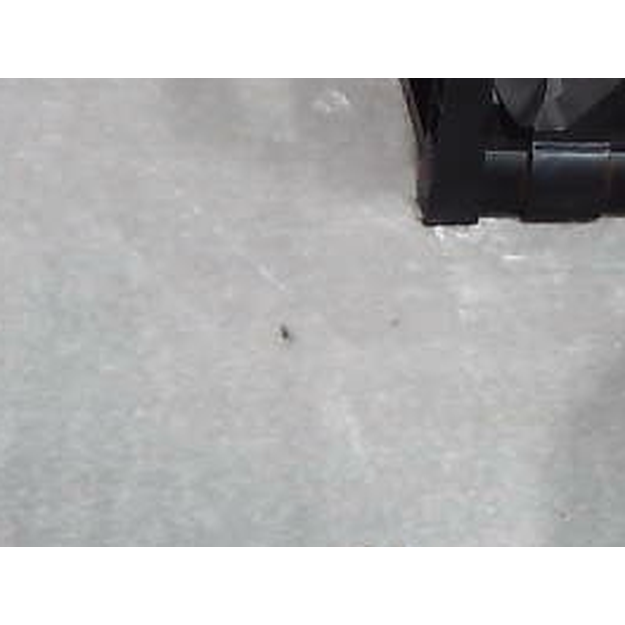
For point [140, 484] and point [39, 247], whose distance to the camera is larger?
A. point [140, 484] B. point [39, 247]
B
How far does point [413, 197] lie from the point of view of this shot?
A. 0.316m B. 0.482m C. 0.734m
A
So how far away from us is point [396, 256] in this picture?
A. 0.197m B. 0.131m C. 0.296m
C
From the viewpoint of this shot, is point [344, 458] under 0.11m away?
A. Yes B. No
B
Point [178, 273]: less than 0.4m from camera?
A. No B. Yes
B
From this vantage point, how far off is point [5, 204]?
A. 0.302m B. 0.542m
A
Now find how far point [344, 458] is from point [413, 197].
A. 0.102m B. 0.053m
A
